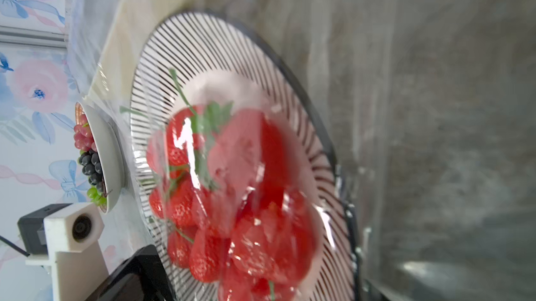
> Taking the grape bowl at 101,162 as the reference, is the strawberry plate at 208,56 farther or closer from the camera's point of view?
closer
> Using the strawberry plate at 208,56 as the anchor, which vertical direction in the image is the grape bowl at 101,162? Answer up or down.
down
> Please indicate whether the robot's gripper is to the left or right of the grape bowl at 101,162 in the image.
right
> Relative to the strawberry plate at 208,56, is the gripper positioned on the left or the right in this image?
right
